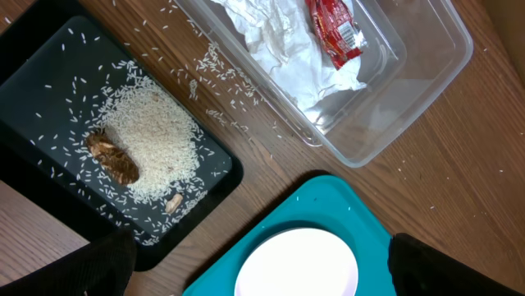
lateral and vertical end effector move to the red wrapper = right: 8.7 cm, then up: 5.8 cm
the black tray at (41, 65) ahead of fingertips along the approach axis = 22.0 cm
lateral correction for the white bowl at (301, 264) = right
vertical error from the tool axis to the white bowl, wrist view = down: 25.3 cm
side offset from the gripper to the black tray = left: 23.8 cm
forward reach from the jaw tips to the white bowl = 20.8 cm
